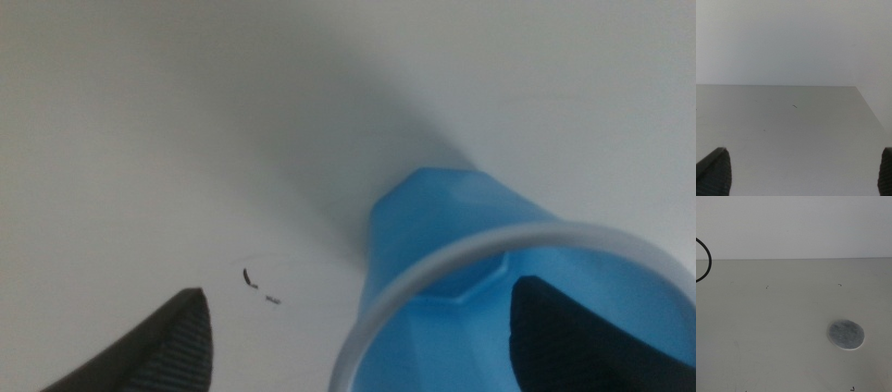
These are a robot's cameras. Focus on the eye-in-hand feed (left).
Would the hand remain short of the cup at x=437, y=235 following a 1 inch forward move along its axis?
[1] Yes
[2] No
1
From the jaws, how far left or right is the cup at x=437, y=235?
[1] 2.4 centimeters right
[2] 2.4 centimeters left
1
